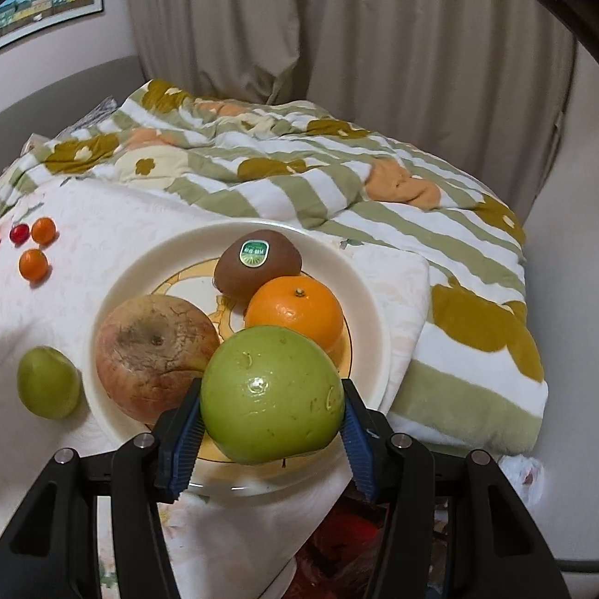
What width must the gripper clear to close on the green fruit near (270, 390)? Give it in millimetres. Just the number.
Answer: 51
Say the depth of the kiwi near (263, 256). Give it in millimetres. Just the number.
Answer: 182
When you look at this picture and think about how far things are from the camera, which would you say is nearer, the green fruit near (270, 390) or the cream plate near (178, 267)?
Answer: green fruit
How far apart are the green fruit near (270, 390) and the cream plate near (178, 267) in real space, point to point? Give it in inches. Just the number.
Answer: 6.7
